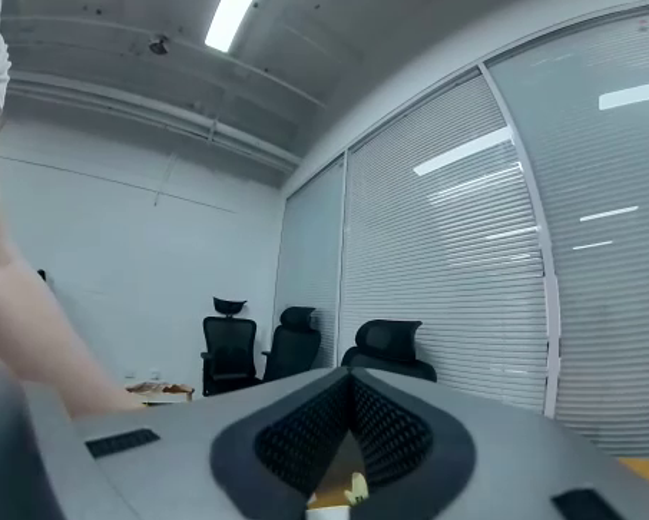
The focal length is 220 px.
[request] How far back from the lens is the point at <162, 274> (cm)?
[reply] About 181.6 centimeters
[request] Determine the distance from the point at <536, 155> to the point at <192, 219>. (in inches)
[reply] About 101.7 inches
